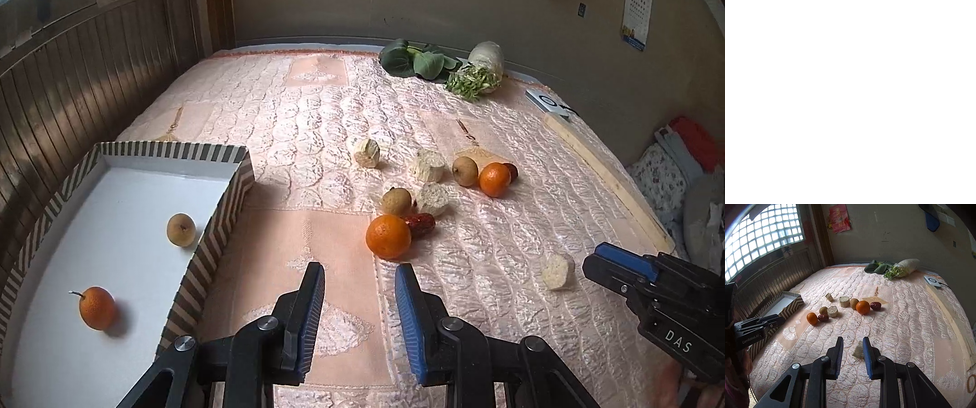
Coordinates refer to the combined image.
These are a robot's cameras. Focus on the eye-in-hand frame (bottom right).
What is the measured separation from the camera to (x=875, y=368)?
0.227ft

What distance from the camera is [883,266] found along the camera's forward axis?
39.3cm

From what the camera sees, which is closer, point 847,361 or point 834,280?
point 847,361

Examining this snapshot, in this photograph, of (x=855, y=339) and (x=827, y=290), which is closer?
(x=855, y=339)

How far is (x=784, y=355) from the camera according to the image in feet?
0.583

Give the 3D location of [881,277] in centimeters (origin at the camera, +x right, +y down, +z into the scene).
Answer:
(13.2, -16.2, 38.0)

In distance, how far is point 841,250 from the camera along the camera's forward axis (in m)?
0.693

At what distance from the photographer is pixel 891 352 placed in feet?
0.500

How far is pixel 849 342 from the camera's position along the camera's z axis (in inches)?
7.24

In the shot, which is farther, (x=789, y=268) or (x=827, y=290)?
(x=789, y=268)

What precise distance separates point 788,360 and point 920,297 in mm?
400

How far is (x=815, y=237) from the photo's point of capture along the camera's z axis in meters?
0.554

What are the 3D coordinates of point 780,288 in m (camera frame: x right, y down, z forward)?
(-0.440, -0.167, 0.469)

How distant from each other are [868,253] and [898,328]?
2.198 ft

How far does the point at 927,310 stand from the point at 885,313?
0.412 ft

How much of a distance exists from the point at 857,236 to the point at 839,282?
1.589ft

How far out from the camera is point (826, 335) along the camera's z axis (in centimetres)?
20.7
